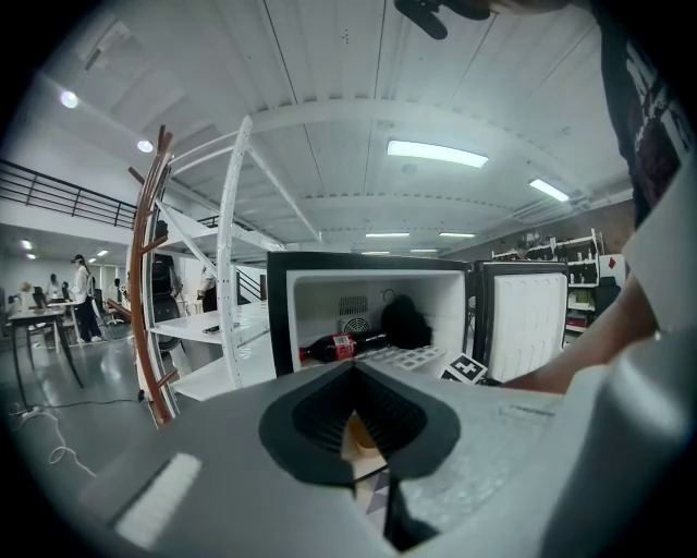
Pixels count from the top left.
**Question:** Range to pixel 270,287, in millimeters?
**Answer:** Depth: 174 mm.

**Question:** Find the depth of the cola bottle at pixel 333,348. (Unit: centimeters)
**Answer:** 33.7 cm, roughly.

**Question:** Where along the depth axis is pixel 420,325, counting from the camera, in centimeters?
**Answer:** Depth: 41.5 cm.

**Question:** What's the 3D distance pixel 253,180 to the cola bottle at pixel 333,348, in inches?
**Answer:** About 41.2 in, straight-line.

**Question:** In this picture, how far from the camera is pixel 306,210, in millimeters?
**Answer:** Estimated at 3493 mm.

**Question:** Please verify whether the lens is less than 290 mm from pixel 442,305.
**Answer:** No

